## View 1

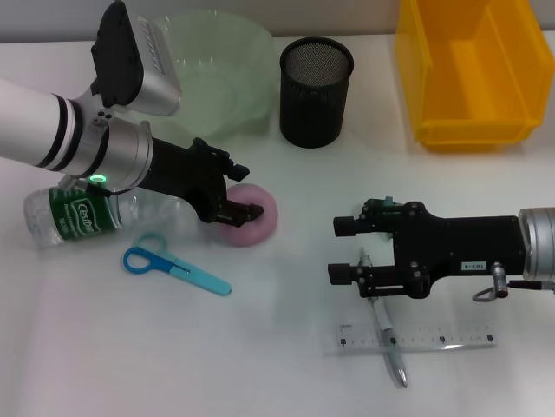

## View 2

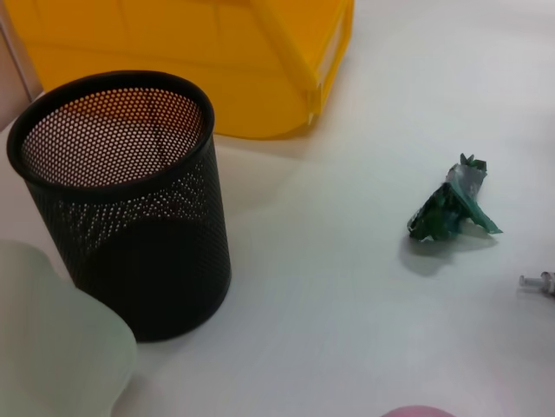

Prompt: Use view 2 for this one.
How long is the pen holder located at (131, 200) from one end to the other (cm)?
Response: 12.9 cm

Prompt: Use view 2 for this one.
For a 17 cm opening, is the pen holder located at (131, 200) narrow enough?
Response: yes

